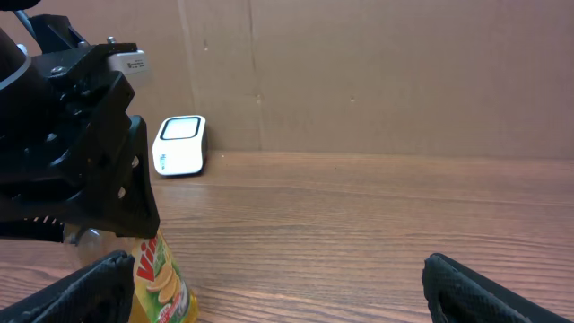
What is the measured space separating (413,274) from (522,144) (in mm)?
427

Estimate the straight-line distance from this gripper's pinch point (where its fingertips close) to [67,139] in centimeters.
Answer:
10.0

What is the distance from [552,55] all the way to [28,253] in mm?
855

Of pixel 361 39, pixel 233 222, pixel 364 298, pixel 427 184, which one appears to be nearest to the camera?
pixel 364 298

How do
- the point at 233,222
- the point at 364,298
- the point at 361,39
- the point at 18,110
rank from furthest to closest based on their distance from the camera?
the point at 361,39 → the point at 233,222 → the point at 364,298 → the point at 18,110

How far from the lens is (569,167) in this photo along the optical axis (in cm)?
53.1

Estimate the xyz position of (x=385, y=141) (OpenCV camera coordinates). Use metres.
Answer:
(0.209, -0.039, 0.604)

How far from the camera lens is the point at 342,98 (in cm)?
58.2

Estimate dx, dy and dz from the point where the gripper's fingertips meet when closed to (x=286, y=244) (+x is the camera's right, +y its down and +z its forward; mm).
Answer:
(3, 74, 282)

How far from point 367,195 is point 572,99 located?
0.412m

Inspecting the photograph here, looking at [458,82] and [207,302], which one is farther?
[458,82]

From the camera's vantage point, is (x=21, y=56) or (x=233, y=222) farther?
(x=233, y=222)

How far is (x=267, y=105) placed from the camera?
61.6 centimetres

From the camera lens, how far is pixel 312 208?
0.446 meters

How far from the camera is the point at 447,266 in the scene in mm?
84

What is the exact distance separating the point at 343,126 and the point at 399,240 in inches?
11.41

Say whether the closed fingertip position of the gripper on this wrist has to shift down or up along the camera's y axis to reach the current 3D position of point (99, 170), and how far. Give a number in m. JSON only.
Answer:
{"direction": "up", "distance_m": 0.031}

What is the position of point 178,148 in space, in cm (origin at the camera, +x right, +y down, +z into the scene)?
(-19.5, -2.2, 53.3)

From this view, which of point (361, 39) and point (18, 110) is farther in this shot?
point (361, 39)

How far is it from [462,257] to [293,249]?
0.660ft

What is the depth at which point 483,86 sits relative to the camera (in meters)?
0.528

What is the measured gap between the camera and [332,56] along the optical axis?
552 mm

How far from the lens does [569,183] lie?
0.480 metres

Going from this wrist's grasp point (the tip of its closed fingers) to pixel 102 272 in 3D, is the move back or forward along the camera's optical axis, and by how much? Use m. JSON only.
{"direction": "back", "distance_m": 0.019}

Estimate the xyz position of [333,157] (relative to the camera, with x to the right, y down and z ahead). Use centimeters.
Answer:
(10.2, -0.6, 61.0)

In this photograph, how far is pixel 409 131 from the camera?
58.7 cm

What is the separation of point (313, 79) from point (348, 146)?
16.0 cm
